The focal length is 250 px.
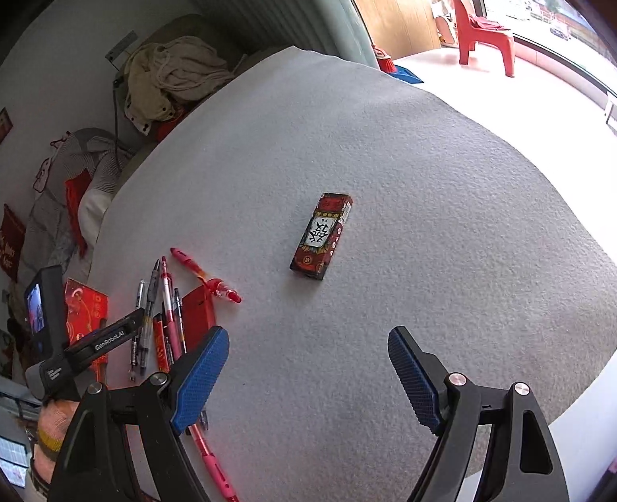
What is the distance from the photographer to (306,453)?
11.1cm

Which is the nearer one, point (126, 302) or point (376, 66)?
point (126, 302)

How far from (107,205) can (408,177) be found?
3.637 ft

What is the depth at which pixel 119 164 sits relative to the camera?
3.281ft

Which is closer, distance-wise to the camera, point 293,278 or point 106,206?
point 293,278

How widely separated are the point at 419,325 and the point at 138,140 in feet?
5.364

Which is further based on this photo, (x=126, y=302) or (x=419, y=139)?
(x=126, y=302)

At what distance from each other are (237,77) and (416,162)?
550mm

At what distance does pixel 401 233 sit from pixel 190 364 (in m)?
0.139

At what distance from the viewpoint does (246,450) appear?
125 mm

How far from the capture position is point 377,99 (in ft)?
0.739

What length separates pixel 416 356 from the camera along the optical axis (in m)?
0.081

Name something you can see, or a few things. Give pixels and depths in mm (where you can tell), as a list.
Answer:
- small red patterned box [322,236]: 165 mm
- grey felt table [443,214]: 143 mm
- flat red envelope [198,314]: 185 mm
- red chair [484,32]

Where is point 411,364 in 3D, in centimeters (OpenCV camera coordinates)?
(3.9, 4.3, 8.0)

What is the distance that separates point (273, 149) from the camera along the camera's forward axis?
0.255 meters

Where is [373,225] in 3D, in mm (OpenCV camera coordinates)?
(44, -17, 162)

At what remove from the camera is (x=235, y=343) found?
0.552ft

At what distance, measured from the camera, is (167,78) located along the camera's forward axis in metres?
0.760
